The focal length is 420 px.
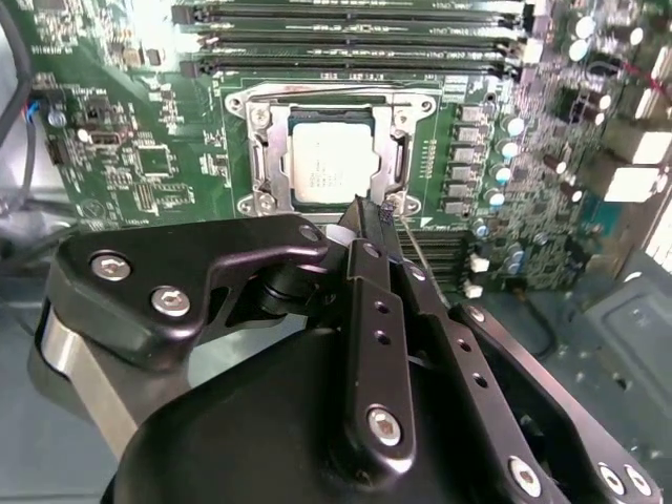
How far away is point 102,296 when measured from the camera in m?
0.065

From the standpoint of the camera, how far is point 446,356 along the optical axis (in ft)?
0.292

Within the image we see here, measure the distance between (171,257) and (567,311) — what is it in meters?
0.234

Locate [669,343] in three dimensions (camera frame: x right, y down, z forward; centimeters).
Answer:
(14.9, 4.2, 18.3)

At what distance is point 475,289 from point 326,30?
16.2 cm

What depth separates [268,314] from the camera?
10.9cm

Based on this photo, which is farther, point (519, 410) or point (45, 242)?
point (45, 242)

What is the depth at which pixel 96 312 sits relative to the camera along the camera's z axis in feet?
0.215

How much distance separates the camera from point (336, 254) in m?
0.121

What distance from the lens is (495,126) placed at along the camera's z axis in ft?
0.697

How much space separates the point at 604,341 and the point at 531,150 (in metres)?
0.105

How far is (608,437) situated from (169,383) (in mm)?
92

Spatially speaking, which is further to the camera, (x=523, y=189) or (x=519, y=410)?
(x=523, y=189)

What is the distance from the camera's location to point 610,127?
0.690 feet

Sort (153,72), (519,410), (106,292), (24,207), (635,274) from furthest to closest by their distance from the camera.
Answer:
(24,207), (635,274), (153,72), (519,410), (106,292)

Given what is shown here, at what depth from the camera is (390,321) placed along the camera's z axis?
8.9 centimetres

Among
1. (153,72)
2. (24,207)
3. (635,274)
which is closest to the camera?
(153,72)

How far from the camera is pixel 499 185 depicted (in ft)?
0.754

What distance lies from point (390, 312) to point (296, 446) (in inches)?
1.54

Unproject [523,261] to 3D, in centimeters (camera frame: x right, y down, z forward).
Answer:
(11.9, 0.8, 26.1)

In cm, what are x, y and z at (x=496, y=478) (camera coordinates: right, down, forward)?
(2.5, 3.6, 6.4)

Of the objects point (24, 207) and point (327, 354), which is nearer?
point (327, 354)

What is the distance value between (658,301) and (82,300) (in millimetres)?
235
